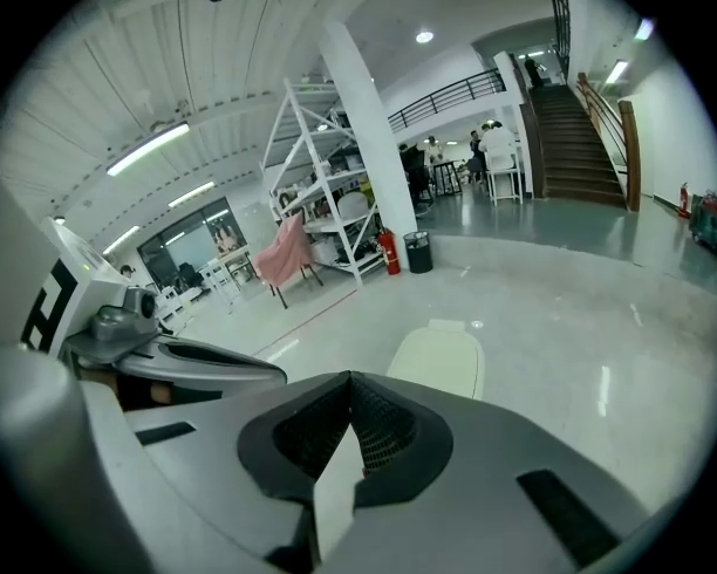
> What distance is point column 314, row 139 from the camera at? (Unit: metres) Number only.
1.24
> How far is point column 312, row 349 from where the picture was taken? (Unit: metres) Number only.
1.10
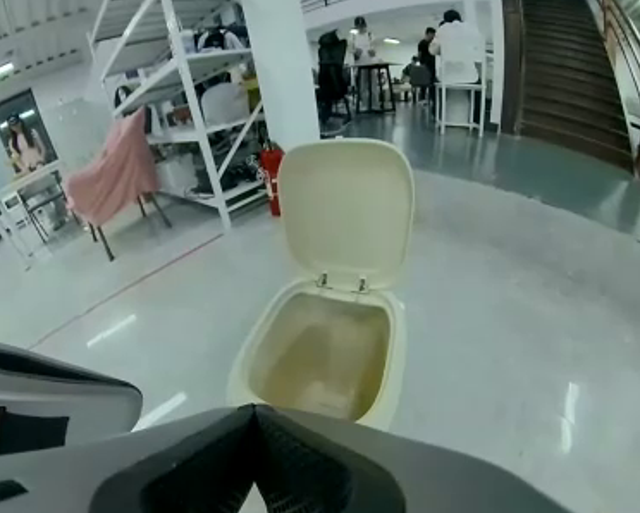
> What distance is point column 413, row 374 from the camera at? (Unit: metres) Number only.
0.70
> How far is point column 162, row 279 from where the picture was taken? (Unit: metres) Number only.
1.12
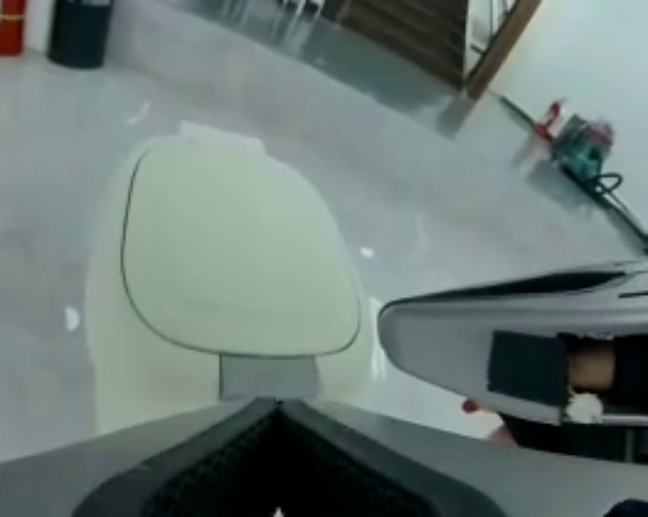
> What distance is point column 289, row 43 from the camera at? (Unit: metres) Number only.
1.37
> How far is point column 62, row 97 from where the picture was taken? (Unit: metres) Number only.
0.89
